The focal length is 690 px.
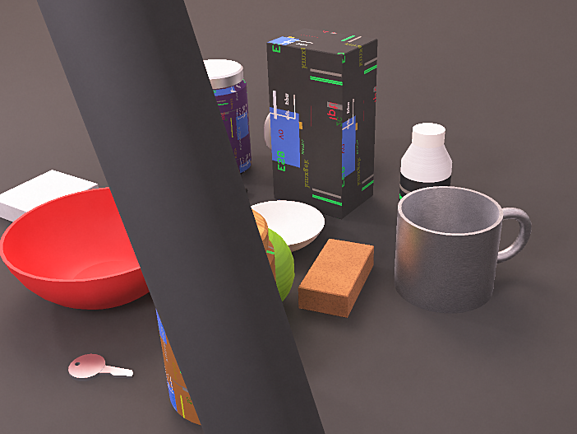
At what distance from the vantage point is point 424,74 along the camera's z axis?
114.0cm

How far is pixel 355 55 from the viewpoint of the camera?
0.66m

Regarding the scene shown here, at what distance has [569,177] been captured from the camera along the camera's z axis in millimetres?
794

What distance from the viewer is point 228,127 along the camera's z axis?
0.79 metres

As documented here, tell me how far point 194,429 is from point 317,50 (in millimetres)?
364

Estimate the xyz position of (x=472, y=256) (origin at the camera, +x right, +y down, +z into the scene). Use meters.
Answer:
(0.147, 0.032, 0.554)

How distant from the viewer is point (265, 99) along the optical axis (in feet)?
3.48

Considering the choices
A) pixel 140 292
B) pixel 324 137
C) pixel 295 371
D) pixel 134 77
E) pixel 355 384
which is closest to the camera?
pixel 134 77

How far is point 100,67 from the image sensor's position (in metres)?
0.20

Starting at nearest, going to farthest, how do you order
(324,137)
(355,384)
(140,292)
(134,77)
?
1. (134,77)
2. (355,384)
3. (140,292)
4. (324,137)

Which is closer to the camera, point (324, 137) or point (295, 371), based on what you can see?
point (295, 371)

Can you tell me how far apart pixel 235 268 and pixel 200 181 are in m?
0.03

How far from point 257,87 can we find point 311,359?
659mm

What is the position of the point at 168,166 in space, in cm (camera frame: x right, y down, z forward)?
(-3.6, -1.5, 20.9)

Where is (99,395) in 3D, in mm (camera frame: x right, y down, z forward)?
(-139, 131, 508)

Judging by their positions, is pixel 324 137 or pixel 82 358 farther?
pixel 324 137

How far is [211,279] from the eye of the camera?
0.22m

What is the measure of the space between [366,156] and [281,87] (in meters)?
0.12

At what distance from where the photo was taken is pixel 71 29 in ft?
0.66

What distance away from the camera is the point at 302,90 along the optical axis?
2.250 feet

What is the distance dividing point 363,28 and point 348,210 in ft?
2.58
